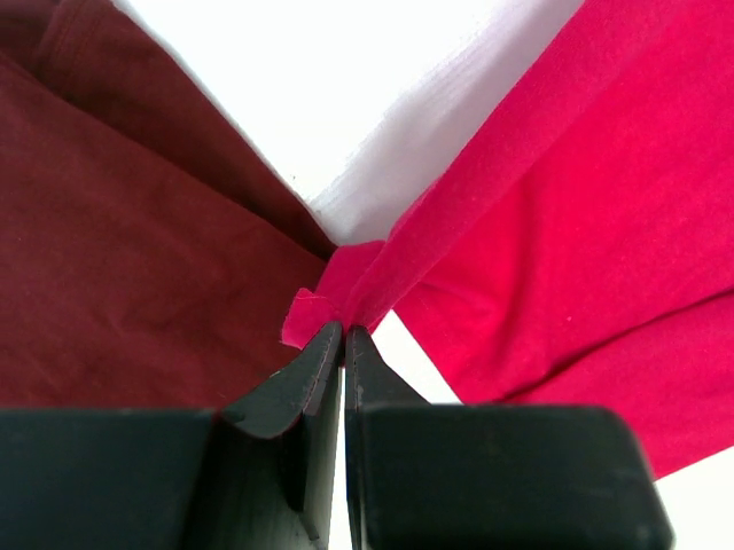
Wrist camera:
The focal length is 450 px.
[INFO] depth at the spot at 382,45 (millimeters): 198
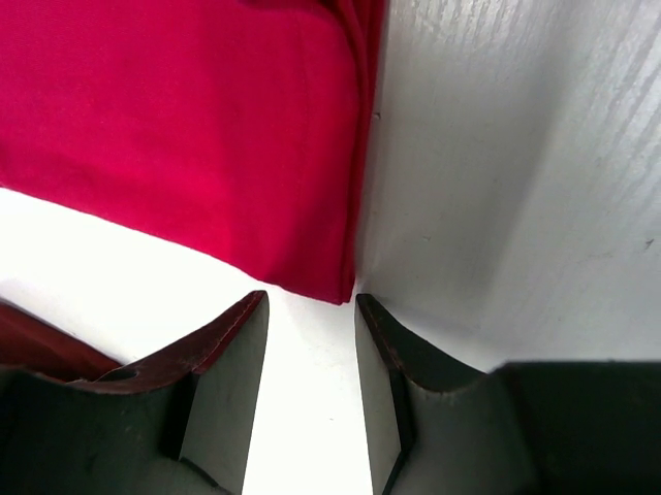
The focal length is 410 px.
[INFO] depth at the spot at 391,472 (millimeters): 76
